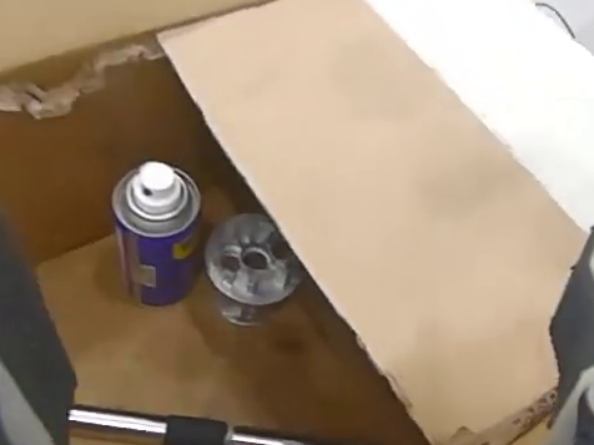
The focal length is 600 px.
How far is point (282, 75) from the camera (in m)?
0.294
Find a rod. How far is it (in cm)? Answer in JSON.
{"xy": [227, 439], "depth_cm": 31.8}
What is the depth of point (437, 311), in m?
0.245
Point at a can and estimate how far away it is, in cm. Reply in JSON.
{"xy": [159, 239], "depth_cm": 29.8}
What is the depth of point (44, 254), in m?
0.362
